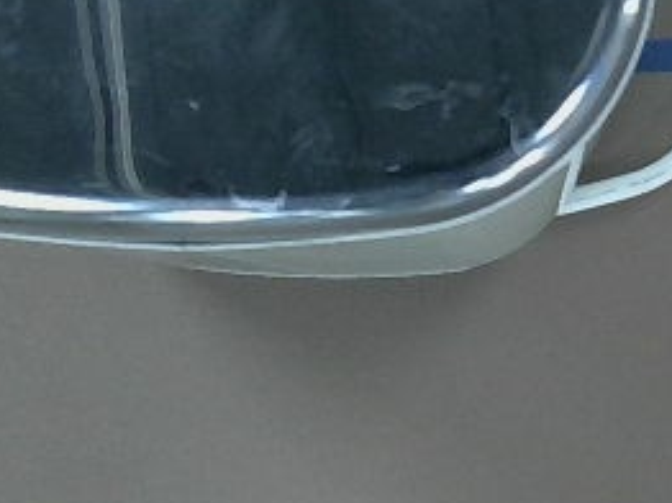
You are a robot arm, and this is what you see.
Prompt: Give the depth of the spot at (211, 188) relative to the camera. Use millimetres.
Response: Roughly 188 mm

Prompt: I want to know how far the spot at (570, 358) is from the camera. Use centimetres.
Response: Roughly 35.6 cm

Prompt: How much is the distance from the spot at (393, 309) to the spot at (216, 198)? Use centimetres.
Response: Roughly 18.2 cm

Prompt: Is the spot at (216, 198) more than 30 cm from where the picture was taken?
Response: No

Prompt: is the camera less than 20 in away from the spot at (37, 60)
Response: Yes

